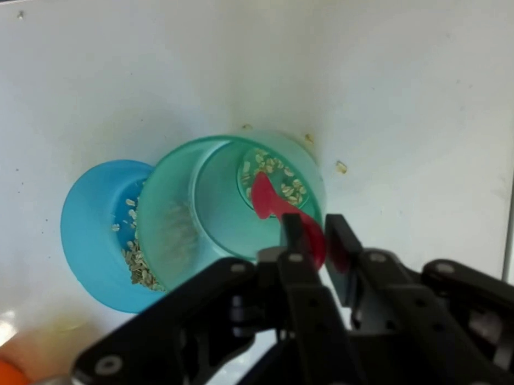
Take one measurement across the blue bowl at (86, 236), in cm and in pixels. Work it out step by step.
Physical size ≈ 11.6 cm
Edge pixels: (104, 163), (114, 309)
Apparent size = √((114 - 104)² + (309 - 163)²) = 146 px
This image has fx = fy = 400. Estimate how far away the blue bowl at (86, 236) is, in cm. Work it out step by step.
Depth = focal length · physical size / apparent size = 400 · 11.6 / 146 = 31.8 cm
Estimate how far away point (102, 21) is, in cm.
34.1
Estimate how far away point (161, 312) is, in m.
0.100
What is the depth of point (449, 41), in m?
0.272
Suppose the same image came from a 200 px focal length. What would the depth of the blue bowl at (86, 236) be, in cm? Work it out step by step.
Depth = focal length · physical size / apparent size = 200 · 11.6 / 146 = 15.9 cm
